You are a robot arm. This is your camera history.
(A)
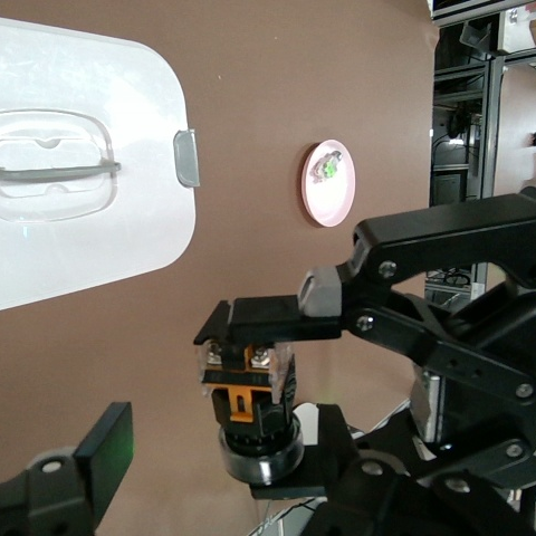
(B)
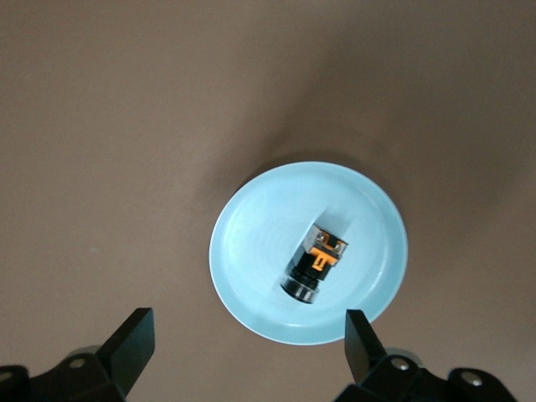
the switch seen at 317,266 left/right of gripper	right
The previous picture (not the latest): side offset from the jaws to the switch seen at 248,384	0.9cm to the right
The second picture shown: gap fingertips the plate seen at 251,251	15.1cm
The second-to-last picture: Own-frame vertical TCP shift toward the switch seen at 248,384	up
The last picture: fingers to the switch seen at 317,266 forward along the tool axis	11.9cm
